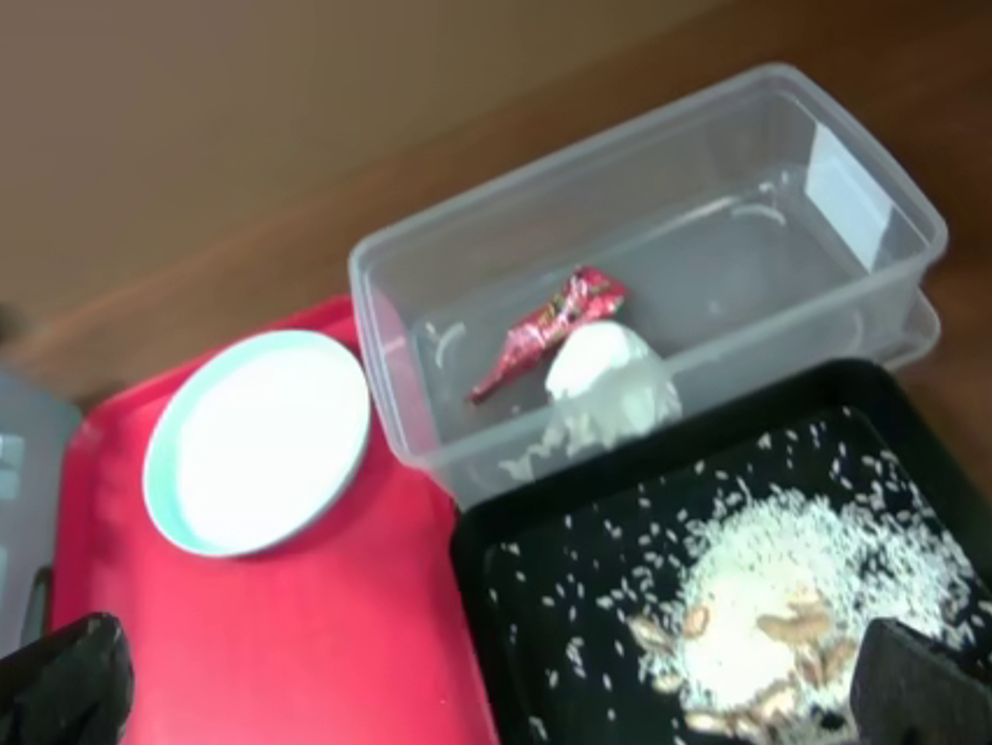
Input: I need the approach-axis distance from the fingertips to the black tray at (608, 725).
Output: 8.4 inches.
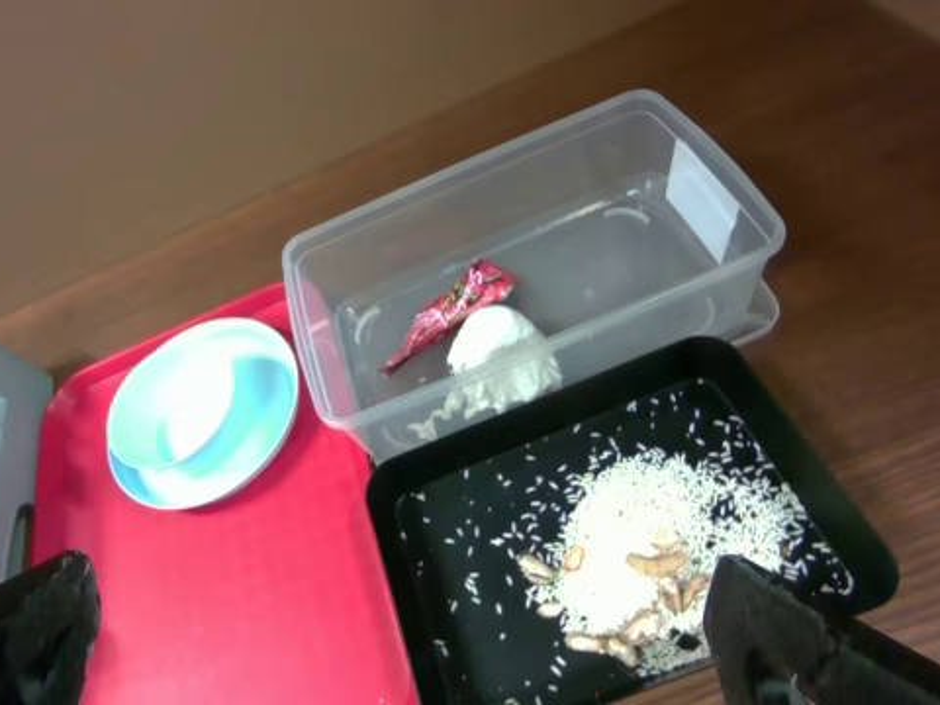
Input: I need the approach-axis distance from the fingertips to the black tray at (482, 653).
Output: 8.3 inches.
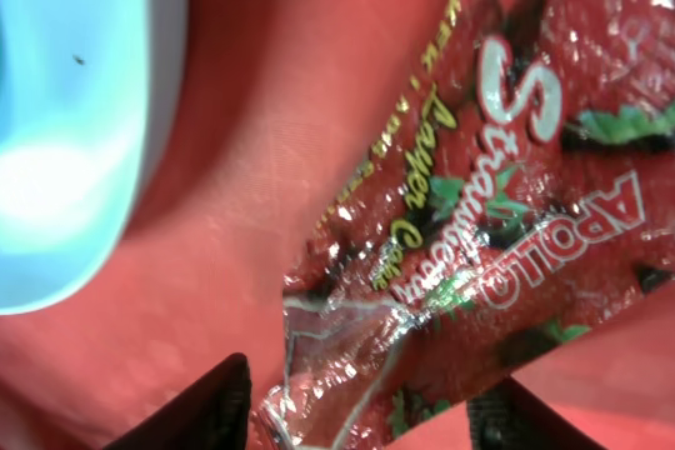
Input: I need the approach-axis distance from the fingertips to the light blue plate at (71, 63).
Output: 0.6 inches.
